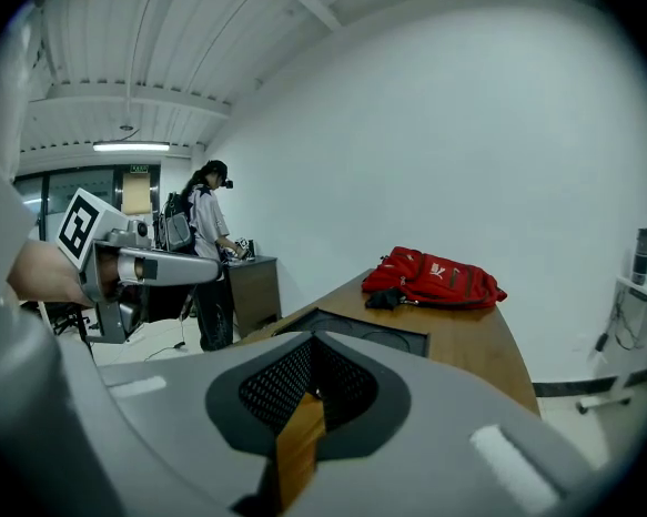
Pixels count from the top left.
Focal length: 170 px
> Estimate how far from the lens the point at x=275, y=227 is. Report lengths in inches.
57.6 inches
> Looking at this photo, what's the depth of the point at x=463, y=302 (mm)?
415 millimeters
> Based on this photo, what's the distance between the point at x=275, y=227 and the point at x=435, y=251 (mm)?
1240 millimeters
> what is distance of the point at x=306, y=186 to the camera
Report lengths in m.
1.170 meters
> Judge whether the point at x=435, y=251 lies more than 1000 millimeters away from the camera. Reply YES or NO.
NO
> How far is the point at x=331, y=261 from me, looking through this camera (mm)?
1157 millimeters
